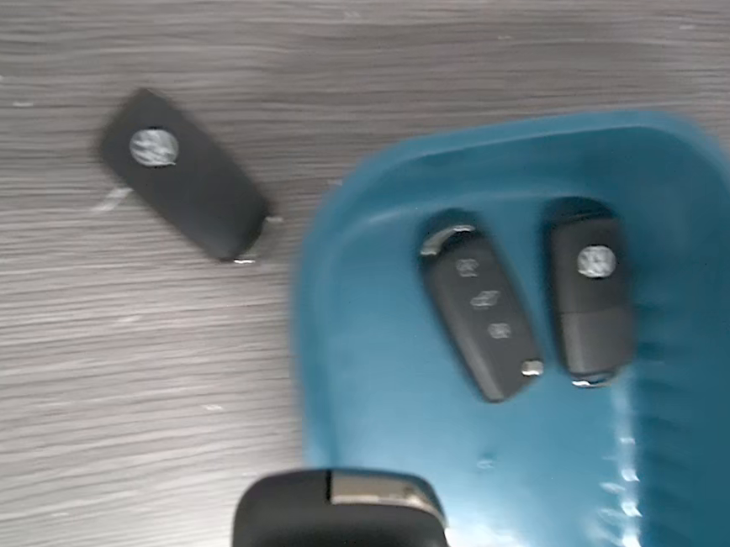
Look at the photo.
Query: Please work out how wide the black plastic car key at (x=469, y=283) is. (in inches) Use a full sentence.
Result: Side to side, the width of the black plastic car key at (x=469, y=283) is about 1.2 inches.
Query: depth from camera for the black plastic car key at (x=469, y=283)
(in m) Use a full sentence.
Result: Measured from the camera, the black plastic car key at (x=469, y=283) is 0.215 metres away.
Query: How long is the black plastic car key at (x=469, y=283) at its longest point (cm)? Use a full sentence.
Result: Tip to tip, the black plastic car key at (x=469, y=283) measures about 6.6 centimetres.
